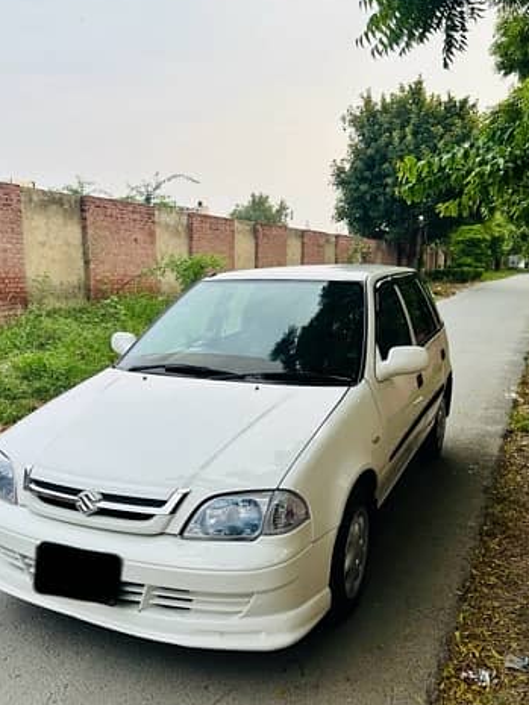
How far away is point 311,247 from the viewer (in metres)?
20.8

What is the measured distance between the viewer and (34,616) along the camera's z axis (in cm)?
265

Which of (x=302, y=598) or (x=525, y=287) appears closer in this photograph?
(x=302, y=598)

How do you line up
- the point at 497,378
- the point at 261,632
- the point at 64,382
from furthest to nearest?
the point at 497,378 → the point at 64,382 → the point at 261,632

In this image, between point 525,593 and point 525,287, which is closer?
point 525,593

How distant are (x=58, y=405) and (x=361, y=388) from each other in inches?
59.7

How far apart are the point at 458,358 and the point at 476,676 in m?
7.87

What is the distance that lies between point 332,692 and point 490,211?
3620 mm

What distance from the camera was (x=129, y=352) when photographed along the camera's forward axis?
11.8 feet

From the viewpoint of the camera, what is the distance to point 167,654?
2.41 meters

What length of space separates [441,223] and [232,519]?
27222mm

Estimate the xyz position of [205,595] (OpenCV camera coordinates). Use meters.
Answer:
(-0.21, 0.87, 2.11)

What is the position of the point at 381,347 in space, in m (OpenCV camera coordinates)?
(0.65, -0.02, 3.37)

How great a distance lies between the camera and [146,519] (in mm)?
2155

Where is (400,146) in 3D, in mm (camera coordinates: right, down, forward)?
(5349, -8090, 24252)

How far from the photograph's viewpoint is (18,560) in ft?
7.77

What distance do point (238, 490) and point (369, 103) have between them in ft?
86.5

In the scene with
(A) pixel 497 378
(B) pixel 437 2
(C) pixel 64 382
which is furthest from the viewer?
(A) pixel 497 378

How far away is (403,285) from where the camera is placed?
14.3ft

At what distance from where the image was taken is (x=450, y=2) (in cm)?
342

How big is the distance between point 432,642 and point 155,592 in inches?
50.5

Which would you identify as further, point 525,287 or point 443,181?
point 525,287

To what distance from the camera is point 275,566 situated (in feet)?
6.91
